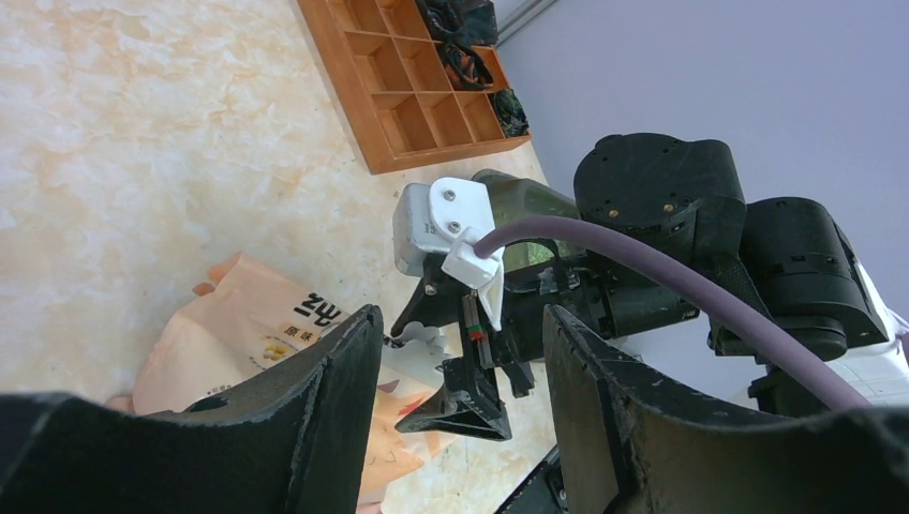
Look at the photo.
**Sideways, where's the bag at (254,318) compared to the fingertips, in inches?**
5.6 inches left, roughly.

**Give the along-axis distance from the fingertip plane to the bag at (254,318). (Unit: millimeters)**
89 millimeters.

